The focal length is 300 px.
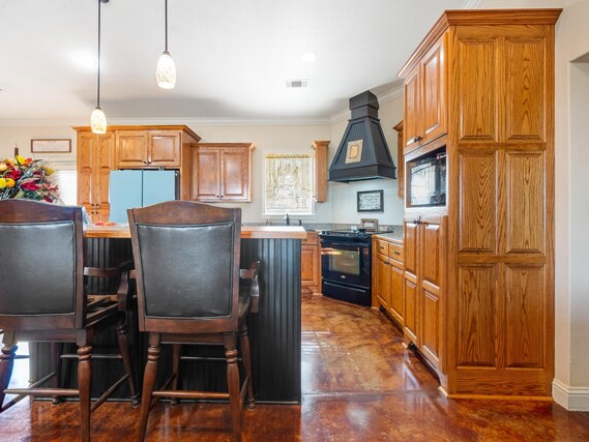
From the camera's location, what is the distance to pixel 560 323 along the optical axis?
5.83 feet

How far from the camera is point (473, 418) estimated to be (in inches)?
65.3

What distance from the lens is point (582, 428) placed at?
1.59 metres

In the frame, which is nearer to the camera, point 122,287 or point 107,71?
point 122,287

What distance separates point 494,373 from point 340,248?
2.14 m

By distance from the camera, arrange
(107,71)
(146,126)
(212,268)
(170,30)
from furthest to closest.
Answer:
(146,126)
(107,71)
(170,30)
(212,268)

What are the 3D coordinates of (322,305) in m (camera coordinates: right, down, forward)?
(0.34, 1.03, 3.68)

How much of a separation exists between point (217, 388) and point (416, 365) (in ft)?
4.67

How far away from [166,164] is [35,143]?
2.61 m

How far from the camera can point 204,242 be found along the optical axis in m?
1.25

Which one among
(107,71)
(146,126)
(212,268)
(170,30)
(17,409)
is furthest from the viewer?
(146,126)

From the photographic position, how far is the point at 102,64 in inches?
124

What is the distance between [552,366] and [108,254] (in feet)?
8.88

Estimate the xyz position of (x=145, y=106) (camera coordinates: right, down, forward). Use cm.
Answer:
(-215, -166, 433)

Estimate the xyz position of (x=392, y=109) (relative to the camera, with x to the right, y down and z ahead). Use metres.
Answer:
(1.31, -1.49, 4.05)

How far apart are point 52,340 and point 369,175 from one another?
346 centimetres

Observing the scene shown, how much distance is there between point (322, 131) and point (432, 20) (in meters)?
2.50

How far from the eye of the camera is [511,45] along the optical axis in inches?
71.7

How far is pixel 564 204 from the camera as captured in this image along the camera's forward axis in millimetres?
1753

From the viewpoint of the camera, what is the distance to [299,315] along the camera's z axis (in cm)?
177

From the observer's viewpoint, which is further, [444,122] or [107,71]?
[107,71]

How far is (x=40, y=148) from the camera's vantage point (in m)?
4.89
